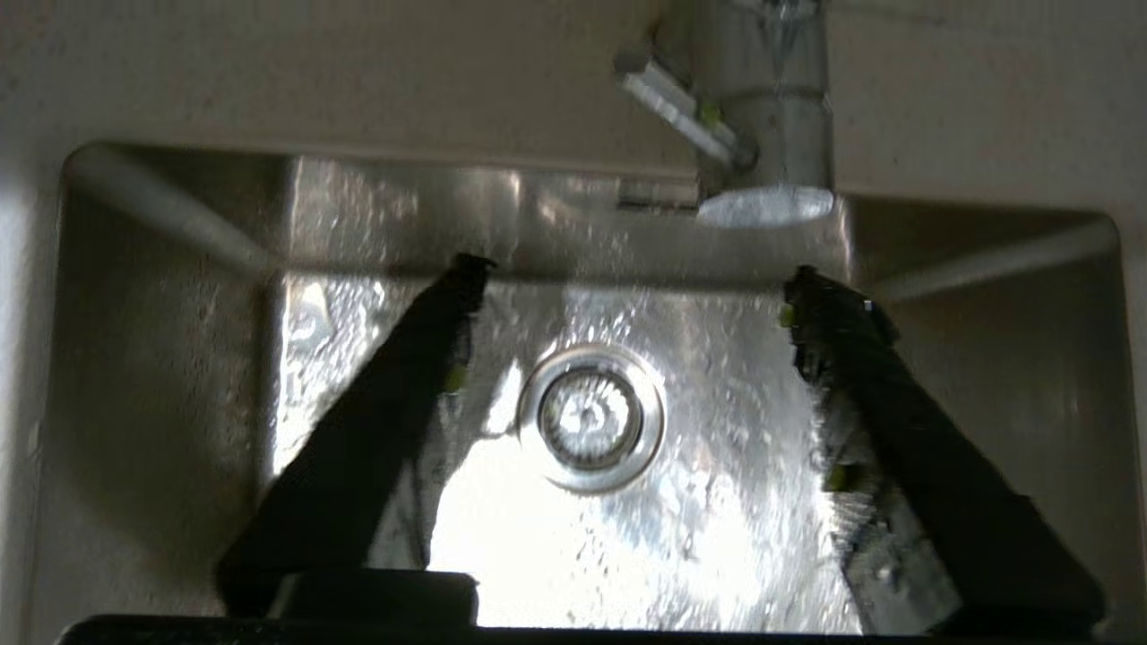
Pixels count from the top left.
In reality, the drain at pixel x=591, y=415 is 11.4 centimeters wide.
The range from the camera to the drain at pixel x=591, y=415 is 45.6 centimeters.
